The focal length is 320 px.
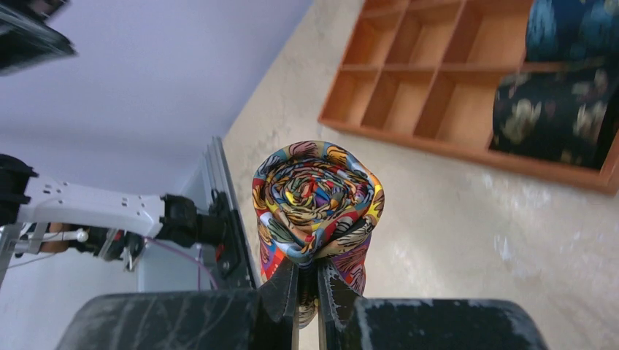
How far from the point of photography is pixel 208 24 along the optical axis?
66.5 centimetres

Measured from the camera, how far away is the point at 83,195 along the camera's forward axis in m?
0.506

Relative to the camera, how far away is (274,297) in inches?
3.42

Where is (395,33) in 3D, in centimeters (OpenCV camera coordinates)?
(10.6, -19.3, 41.7)

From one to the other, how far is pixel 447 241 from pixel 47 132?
2.772 feet

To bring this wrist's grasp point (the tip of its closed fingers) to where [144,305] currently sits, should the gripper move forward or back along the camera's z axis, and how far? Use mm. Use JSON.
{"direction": "back", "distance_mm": 113}

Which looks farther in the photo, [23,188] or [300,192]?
[23,188]

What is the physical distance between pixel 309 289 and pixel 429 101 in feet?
0.963

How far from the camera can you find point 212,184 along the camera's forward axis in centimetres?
80.2

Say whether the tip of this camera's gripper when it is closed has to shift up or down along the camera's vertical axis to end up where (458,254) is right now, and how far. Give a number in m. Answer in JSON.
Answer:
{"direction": "down", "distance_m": 0.044}

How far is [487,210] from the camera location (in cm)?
32.2

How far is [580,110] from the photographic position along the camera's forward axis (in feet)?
0.699

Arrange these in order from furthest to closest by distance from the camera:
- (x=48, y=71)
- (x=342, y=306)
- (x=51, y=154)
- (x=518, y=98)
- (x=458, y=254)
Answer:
1. (x=51, y=154)
2. (x=48, y=71)
3. (x=458, y=254)
4. (x=518, y=98)
5. (x=342, y=306)

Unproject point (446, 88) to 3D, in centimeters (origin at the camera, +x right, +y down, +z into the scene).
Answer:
(15.3, -10.6, 36.8)

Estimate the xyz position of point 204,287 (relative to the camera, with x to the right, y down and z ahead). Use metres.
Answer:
(-0.251, 0.247, 0.718)

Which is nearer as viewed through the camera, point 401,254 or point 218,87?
point 401,254

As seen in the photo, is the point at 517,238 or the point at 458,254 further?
the point at 458,254

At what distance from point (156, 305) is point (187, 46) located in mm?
762

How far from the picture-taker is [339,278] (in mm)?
105

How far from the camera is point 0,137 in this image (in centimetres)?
67.2

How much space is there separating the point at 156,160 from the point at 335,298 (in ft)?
2.927

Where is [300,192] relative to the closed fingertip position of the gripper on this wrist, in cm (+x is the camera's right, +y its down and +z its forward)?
(-0.5, -3.0, 0.4)

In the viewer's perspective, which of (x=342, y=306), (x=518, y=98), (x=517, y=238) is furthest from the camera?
(x=517, y=238)

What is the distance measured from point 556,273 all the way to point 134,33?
0.774m

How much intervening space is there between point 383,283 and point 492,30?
0.324 metres

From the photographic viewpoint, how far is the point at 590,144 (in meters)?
0.217

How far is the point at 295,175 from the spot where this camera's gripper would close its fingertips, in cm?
4.1
